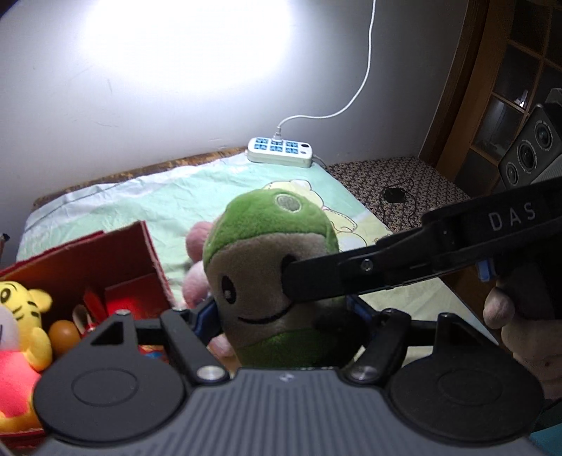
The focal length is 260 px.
Q1. Suppose the white power strip and the frog plush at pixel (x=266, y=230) were aligned directly in front of the lens, one behind the other. Which would be hidden, the white power strip or the frog plush?
A1. the white power strip

Q2. If the white power strip were put where the frog plush is and the frog plush where the white power strip is, would the frog plush be moving toward the camera?
A2. no

Q3. Dragging the red cardboard box at pixel (x=118, y=263) to the right in the image: toward the centre or away from the centre?
A3. toward the centre

Q4. In a list sorted by increasing x-coordinate, would an object exactly at the image centre come before or after the red cardboard box at pixel (x=118, y=263)?
A4. after

